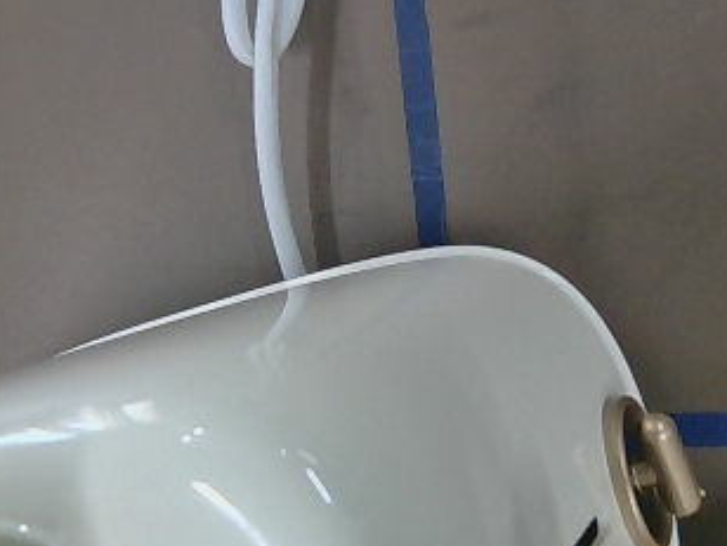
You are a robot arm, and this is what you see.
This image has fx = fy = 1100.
**How long would a straight line from pixel [501, 329] to pixel [506, 490] be? (Unit: inches) Roughly is fine.**
2 inches

**Depth ordering question: pixel [102, 440] in front of pixel [501, 329] relative to the camera?**
Yes

**Estimate how far from the lens pixel [506, 490] is. (Unit: inches) Roughly is fine.**
8 inches

**From the camera, how far is pixel [152, 398]? (Unit: inches) Roughly is fine.**
7 inches

